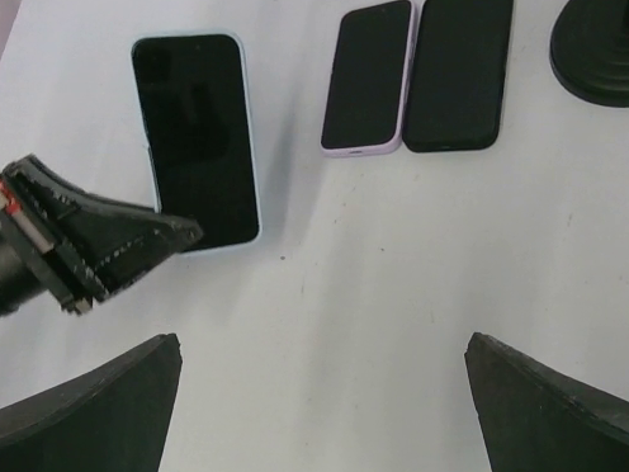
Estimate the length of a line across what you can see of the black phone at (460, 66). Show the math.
True size ≈ 7.8 cm
Edges: (413, 61), (505, 71)
Size in pixels = √((505 - 413)² + (71 - 61)²) = 93 px
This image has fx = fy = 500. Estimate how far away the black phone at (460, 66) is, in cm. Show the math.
Distance from the camera = focal length × true size / size in pixels = 500 × 7.8 / 93 = 41.9 cm
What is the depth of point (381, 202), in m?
0.409
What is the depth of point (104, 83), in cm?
62.2
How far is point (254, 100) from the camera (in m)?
0.501
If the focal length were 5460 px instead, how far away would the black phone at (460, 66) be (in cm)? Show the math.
Distance from the camera = focal length × true size / size in pixels = 5460 × 7.8 / 93 = 457.9 cm
